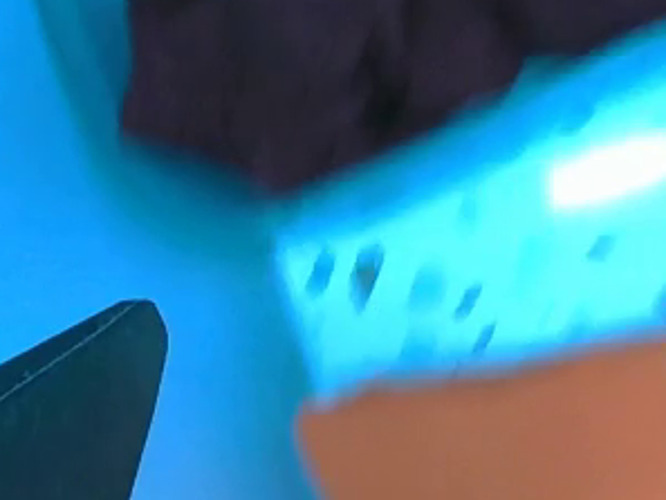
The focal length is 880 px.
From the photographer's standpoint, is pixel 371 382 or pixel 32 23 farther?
pixel 371 382

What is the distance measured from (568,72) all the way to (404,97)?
6.8 cm

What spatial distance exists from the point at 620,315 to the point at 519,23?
0.14 metres

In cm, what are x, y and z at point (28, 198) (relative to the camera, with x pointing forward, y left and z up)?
(37.9, 12.4, 2.2)

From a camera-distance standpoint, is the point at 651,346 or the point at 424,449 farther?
the point at 424,449

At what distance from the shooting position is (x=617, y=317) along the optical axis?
393 millimetres

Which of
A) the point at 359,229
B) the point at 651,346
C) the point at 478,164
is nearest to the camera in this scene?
the point at 651,346

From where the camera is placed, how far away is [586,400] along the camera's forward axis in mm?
399

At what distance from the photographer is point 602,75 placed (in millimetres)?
344

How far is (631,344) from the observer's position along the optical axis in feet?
1.27

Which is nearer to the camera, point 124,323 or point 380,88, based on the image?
point 124,323

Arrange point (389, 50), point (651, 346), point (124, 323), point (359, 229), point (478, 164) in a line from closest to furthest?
point (124, 323) → point (389, 50) → point (651, 346) → point (478, 164) → point (359, 229)

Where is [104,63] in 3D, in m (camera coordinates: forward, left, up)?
(0.417, 0.105, 0.087)

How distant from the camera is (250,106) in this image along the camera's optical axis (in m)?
0.40

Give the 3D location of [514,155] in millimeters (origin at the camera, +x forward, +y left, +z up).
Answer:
(408, -86, 45)

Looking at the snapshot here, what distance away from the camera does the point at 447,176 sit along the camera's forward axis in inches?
16.68

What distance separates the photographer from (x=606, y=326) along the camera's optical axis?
0.40 meters

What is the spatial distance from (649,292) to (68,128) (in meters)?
0.27

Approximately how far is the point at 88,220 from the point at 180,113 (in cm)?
6.2

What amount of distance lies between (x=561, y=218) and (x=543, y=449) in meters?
0.11

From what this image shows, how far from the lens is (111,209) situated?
41.2 cm

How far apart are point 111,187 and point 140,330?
0.926 feet

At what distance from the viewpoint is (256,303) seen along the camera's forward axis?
1.494 ft
